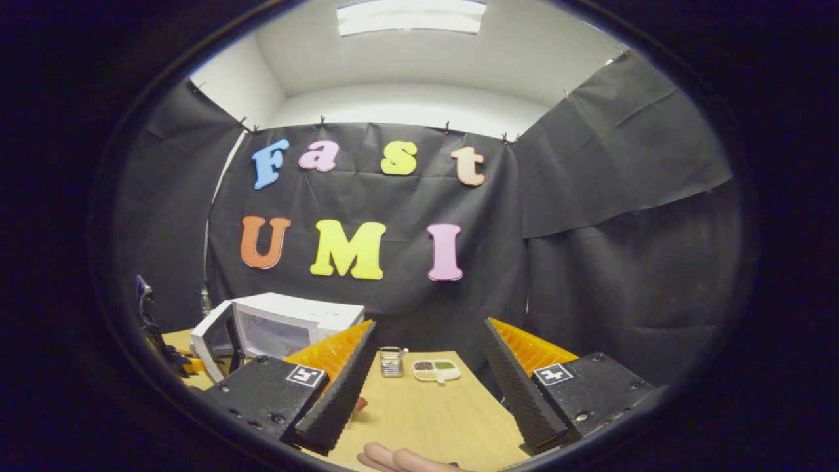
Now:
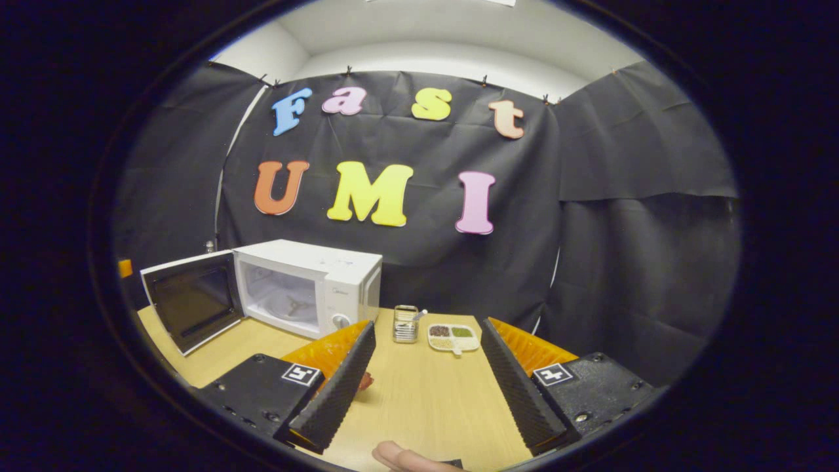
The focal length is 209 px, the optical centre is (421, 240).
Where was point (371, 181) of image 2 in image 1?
[348, 238]
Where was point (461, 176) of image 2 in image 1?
[429, 228]
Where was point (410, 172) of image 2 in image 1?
[383, 228]
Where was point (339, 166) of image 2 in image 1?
[318, 224]
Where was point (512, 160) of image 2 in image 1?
[475, 206]
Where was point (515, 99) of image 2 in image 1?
[476, 143]
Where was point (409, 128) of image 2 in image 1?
[379, 185]
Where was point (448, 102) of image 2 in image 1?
[414, 155]
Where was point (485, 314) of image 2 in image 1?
[467, 350]
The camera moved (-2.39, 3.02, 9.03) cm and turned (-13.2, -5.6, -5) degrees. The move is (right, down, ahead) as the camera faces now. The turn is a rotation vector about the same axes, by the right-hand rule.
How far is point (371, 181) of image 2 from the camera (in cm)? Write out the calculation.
Same point in image 1: (348, 238)
Lens distortion: too large to triangulate
Estimated depth ≈ 86.5 cm
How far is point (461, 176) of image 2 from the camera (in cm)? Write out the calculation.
Same point in image 1: (429, 228)
Lens distortion: too large to triangulate
Estimated depth ≈ 84.5 cm
